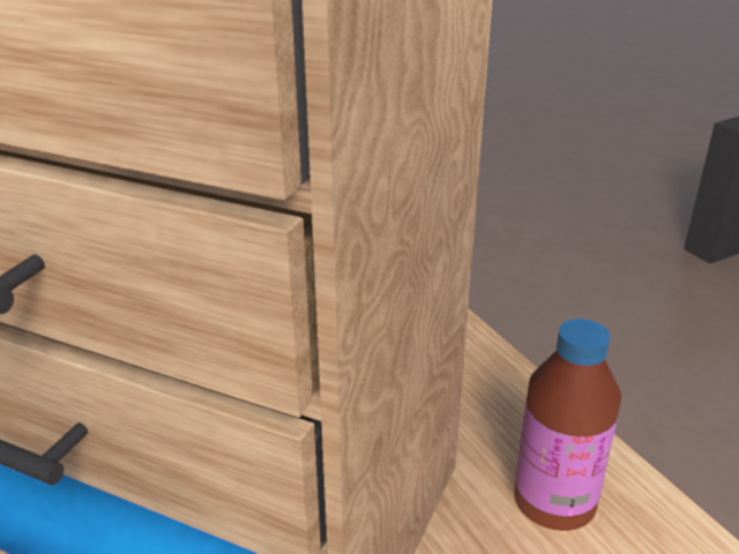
Q1. Guess how far the bottle at 567,429 is from the lens. In mm, please. Return JSON.
A1. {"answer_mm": 489}

Q2. whats closer to the camera the spot at 596,432 or the spot at 71,440
Return JSON.
A2. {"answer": "spot at 71,440"}

Q3. Between the spot at 471,281 and the spot at 584,514, what's closest to the camera? Return JSON.
A3. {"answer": "spot at 584,514"}

Q4. How far is the spot at 326,105 from me, looking through this camera? In mm, please. Return JSON.
A4. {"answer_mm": 258}

Q5. I want to know how far the bottle at 567,429 is from the spot at 596,432. In mm, please. Return JSON.
A5. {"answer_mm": 18}

Q6. distance camera the spot at 71,77
In mm, please. Return JSON.
A6. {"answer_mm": 281}

Q7. How far apart are the spot at 471,281 and the spot at 326,105 in real space, point to point? In mm, please. Return JSON.
A7. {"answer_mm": 1680}

